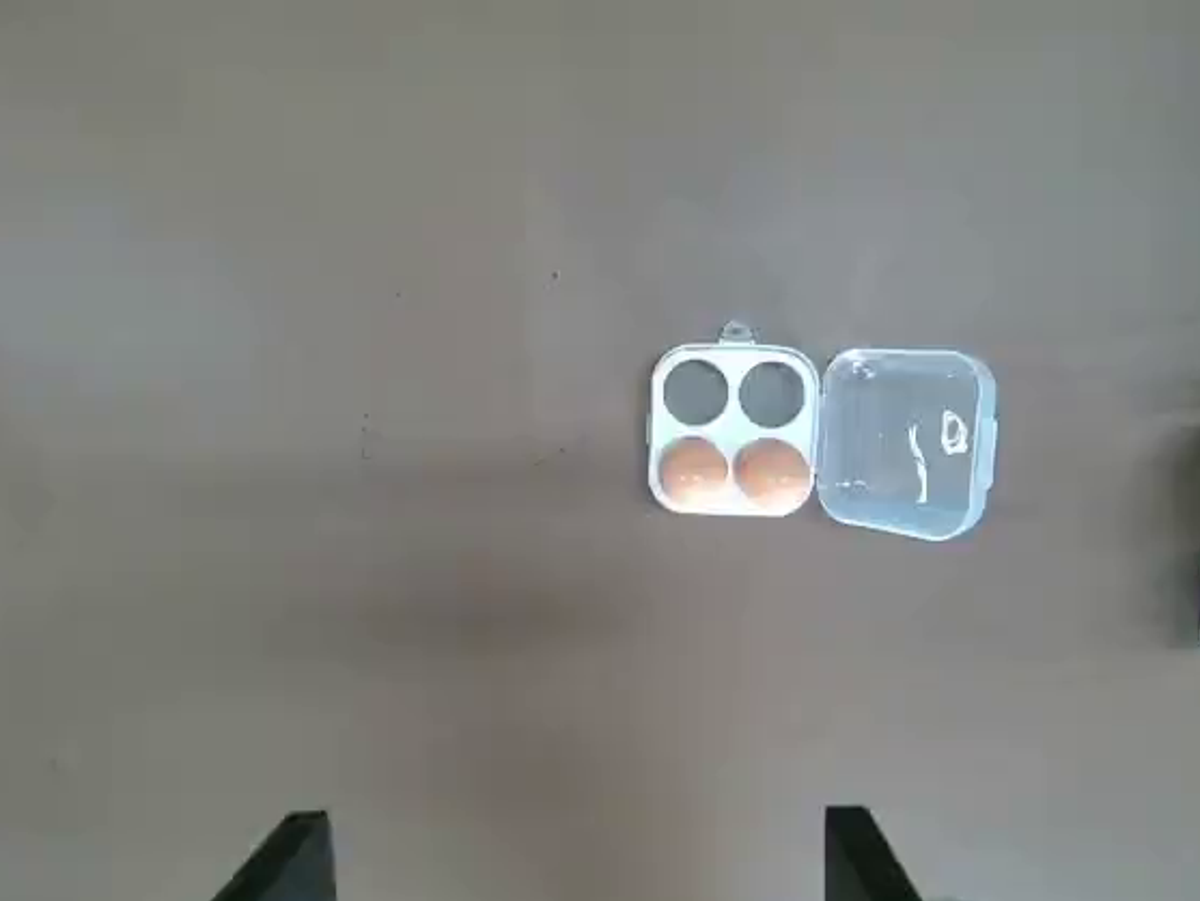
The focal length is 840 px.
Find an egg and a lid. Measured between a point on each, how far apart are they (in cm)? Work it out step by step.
Egg: pixel (770, 468), depth ≈ 51.1 cm
Lid: pixel (910, 414), depth ≈ 49.6 cm
Offset across the image ≈ 8.7 cm
Depth offset = 51.1 - 49.6 = 1.5 cm
Total distance = √(offset across the image² + depth offset²) = √(8.7² + 1.5²) = 8.8 cm
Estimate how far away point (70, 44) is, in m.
0.53
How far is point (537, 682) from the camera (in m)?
0.59
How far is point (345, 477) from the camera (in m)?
0.57
